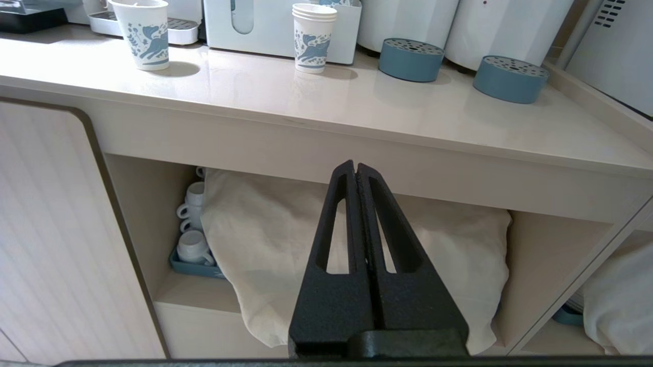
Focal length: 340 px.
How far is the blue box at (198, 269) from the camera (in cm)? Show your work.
Physical span: about 12.1 cm
Edges: (169, 256), (216, 278)
Apparent span = sqrt((216 - 169)^2 + (278 - 256)^2) = 52 px
Depth = focal length * physical span / apparent span = 340 * 12.1 / 52 = 79.1 cm
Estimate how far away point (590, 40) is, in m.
0.735
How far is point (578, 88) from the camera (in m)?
0.657
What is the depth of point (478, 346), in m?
0.746
